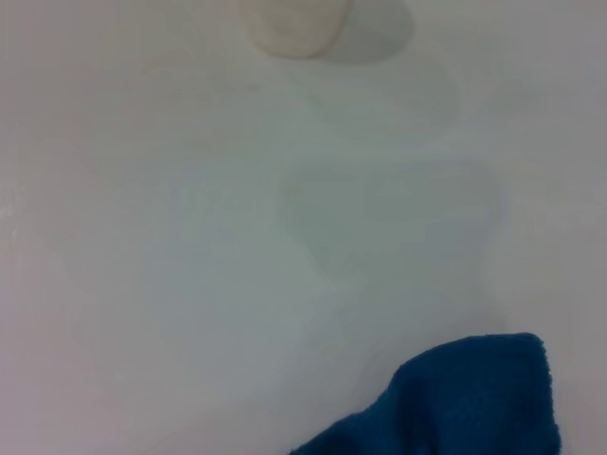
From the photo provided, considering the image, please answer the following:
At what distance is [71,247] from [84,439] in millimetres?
79

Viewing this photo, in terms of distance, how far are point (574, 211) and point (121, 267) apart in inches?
8.13

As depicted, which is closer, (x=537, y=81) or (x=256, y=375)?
(x=256, y=375)

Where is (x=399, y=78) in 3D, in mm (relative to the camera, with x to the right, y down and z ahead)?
(47, -79, 301)

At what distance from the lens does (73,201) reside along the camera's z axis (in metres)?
0.254

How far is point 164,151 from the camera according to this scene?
26.9cm

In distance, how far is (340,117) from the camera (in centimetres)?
28.7

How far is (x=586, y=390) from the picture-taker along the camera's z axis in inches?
9.23

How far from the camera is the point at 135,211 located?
0.835 ft

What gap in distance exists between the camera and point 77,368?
8.60 inches

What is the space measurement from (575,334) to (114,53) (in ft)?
0.829

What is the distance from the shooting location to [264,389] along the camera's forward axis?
0.722 ft

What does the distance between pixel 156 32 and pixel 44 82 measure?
0.201 feet

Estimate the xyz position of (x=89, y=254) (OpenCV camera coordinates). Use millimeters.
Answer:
(-93, 11, 243)

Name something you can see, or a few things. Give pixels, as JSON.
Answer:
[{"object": "brown water stains", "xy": [388, 218]}]

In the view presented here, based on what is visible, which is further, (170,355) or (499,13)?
(499,13)

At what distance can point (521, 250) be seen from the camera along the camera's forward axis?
0.864 ft
